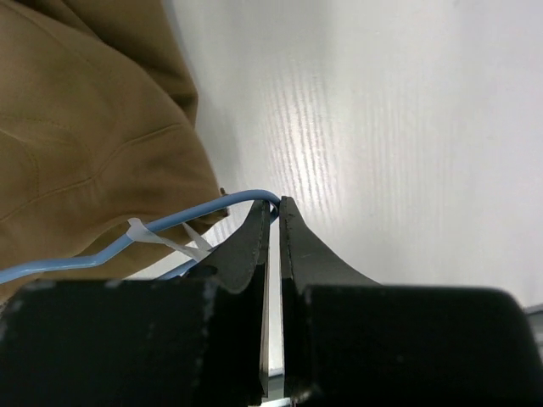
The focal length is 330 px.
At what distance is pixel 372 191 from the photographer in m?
0.26

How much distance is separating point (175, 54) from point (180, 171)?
0.238 feet

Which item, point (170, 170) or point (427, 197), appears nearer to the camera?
point (170, 170)

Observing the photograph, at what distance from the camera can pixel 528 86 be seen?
0.856 ft

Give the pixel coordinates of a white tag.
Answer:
(140, 233)

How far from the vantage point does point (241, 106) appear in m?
0.23

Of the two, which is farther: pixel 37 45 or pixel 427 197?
pixel 427 197

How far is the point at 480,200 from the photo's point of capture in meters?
0.27

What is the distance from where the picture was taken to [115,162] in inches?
8.03

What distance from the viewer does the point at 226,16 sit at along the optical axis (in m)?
0.22

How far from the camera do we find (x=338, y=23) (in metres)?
0.23

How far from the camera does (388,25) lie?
0.767 feet

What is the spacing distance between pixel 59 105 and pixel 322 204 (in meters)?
0.18

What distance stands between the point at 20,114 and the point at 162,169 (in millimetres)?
85

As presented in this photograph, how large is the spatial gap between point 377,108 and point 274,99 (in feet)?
0.25

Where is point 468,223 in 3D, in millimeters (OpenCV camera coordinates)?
(160, 24, 274)

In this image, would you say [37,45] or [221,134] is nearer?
[37,45]

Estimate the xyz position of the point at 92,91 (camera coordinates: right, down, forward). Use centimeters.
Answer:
(-11.1, -6.1, 19.0)

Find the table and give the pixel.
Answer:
(382,127)
